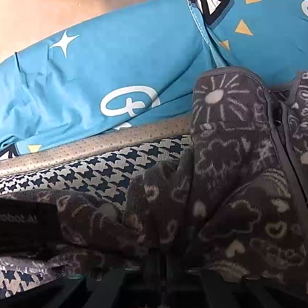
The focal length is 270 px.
Compute the depth of point column 260, row 135 in camera coordinates.
Options: 8 inches | 4 inches | 17 inches | 2 inches
8 inches
For point column 119, row 135 and point column 263, row 250, how much farther from the camera is the first?
Options: 2 inches | 8 inches | 1 inch | 3 inches
8 inches
how much behind point column 306, row 239 is point column 203, row 55
Options: 7 inches | 13 inches
7 inches
How far would I have to move to get from point column 119, row 135 to point column 260, row 135 in a straight line?
Options: 7 inches | 4 inches
7 inches
What is the distance between the camera and point column 301, row 226?
Options: 6 inches | 3 inches
6 inches
Along the viewing direction, how far away is point column 65, row 78?
Options: 56 inches | 113 inches | 14 inches | 28 inches
14 inches
Any idea how far point column 203, row 55 is from point column 65, row 78?
Options: 7 inches | 2 inches | 4 inches
7 inches
